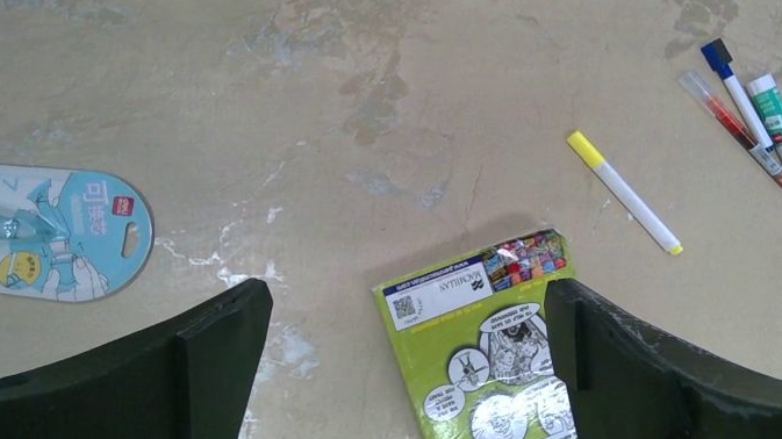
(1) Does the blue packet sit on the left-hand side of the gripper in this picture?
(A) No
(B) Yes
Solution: B
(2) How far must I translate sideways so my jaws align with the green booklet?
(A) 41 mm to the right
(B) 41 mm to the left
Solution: A
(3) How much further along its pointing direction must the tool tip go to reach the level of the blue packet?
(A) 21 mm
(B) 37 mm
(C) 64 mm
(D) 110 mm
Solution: D
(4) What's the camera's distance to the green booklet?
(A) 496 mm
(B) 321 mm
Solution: B
